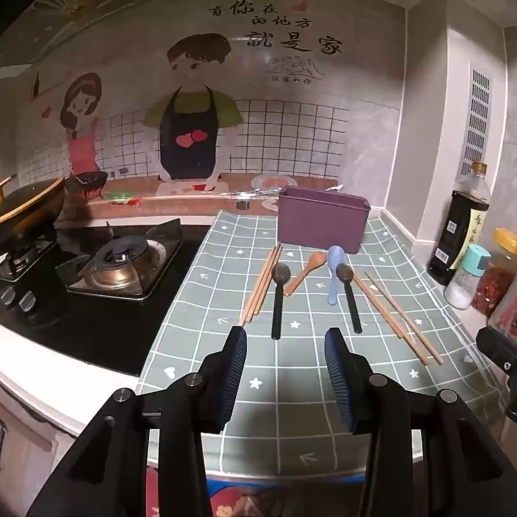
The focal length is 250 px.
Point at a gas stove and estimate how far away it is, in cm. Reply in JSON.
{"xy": [92, 293], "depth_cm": 32.8}
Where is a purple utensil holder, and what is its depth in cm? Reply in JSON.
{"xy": [315, 218], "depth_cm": 48.6}
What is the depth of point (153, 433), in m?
0.172
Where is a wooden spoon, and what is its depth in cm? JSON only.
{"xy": [317, 259], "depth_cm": 46.8}
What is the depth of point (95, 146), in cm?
49.9
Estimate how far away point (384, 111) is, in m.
0.498
